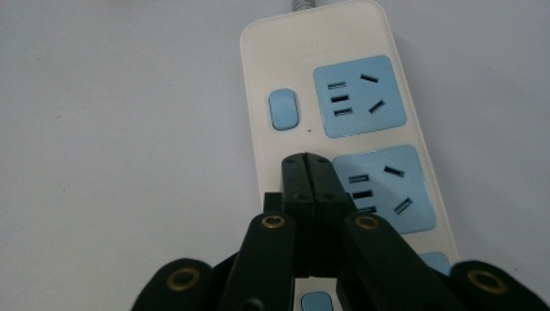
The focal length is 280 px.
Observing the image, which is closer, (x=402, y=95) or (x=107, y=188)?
(x=402, y=95)

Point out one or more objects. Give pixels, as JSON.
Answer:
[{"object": "power strip", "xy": [336, 161]}]

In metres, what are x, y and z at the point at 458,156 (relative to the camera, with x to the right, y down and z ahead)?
(0.091, 0.000, 0.138)

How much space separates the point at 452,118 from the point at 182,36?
16.0 centimetres

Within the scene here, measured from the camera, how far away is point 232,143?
0.500 feet

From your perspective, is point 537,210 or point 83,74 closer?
point 537,210

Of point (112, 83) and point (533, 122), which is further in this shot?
point (112, 83)

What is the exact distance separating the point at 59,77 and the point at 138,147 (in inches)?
3.06

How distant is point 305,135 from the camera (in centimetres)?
11.9

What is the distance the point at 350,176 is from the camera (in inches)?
4.44

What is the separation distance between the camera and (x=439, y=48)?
152mm

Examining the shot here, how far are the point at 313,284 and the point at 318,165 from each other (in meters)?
0.044

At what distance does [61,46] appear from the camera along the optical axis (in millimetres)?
184

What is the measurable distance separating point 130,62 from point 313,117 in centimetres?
12.5

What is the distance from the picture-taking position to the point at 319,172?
0.280ft

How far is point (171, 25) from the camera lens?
0.176 meters

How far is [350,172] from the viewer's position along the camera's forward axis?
0.113 metres

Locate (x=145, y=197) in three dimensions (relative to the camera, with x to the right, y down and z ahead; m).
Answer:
(-0.069, 0.023, 0.151)
